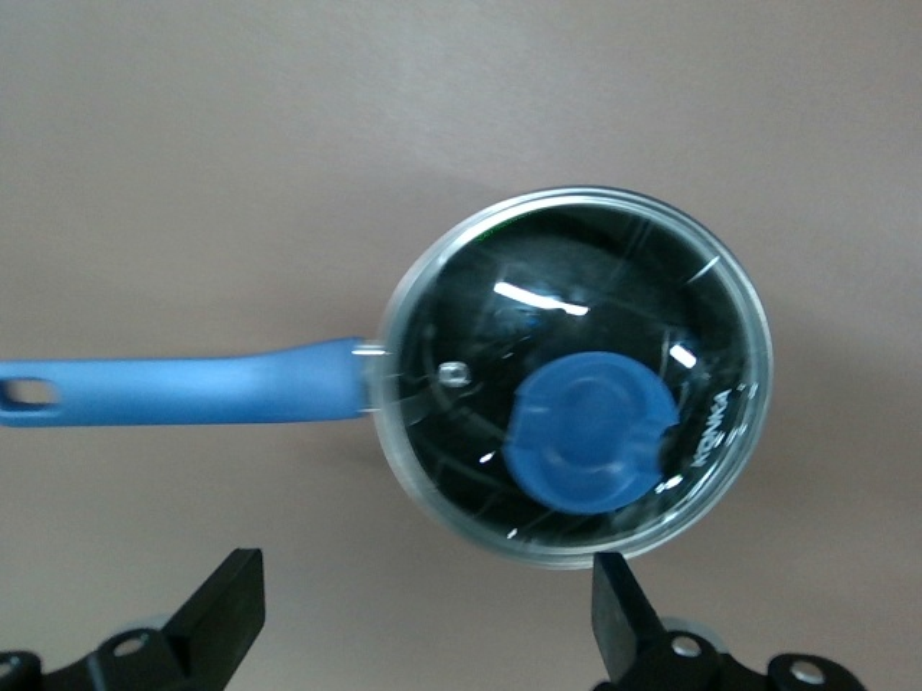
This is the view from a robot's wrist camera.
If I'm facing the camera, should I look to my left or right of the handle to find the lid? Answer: left
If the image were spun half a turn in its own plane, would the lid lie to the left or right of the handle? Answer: left
